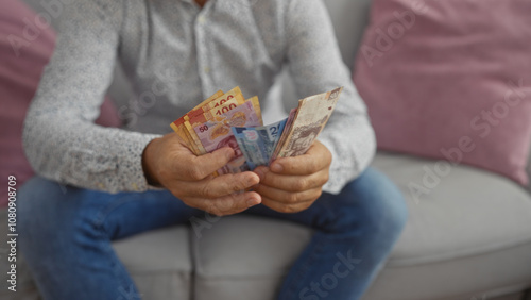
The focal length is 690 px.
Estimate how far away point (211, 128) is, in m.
0.820
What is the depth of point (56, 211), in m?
0.932
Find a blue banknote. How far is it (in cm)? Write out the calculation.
Pixel: (258, 142)
Endpoints: (242, 152), (286, 120)
Span in the image = sqrt((286 - 242)**2 + (152 - 120)**2) = 54 px
Physical span ~ 6.5 cm
Distance from the camera = focal length * physical span / span in the image = 690 * 6.5 / 54 = 83.1 cm
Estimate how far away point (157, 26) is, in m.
1.041
